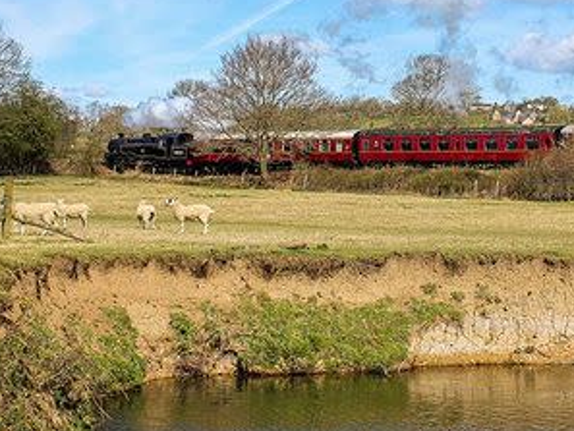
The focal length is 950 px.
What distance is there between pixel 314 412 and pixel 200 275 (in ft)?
21.2

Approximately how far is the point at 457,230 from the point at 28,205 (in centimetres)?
1476

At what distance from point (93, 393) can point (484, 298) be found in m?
11.3

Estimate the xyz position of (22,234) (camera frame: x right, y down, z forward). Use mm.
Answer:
(-7591, 543, 27785)

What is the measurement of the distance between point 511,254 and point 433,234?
245 inches

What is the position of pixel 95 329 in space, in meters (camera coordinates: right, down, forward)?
(-4.40, 2.62, 22.29)

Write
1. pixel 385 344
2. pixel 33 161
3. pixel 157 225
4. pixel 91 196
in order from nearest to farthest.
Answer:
pixel 385 344 < pixel 157 225 < pixel 91 196 < pixel 33 161

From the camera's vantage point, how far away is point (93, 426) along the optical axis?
57.9ft

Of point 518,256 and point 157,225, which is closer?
point 518,256

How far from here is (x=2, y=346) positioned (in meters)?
16.7

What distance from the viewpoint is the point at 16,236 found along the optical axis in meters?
27.4

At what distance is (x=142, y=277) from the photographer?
24.4m

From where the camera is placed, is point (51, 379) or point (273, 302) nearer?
point (51, 379)

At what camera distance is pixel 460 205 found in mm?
47435

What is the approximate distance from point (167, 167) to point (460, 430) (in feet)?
194

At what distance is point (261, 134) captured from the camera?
66.5m

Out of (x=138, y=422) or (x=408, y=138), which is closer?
(x=138, y=422)

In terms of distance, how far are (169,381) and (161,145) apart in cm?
5531

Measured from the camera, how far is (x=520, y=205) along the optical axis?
47.9 m

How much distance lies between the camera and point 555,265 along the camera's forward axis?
26.0 meters

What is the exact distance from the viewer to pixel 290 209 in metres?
45.1

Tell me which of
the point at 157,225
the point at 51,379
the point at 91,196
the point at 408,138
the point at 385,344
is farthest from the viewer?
the point at 408,138

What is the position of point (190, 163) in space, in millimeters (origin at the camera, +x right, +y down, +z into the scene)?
(-7421, -4045, 73628)
